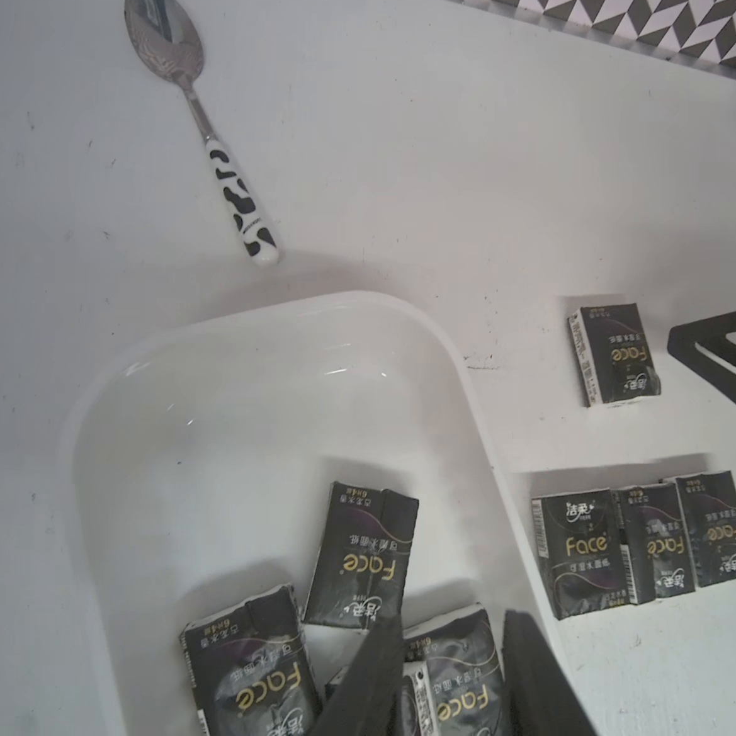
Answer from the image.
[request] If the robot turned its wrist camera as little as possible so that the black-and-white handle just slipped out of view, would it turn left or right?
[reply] right
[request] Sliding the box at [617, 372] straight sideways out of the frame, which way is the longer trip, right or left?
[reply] left
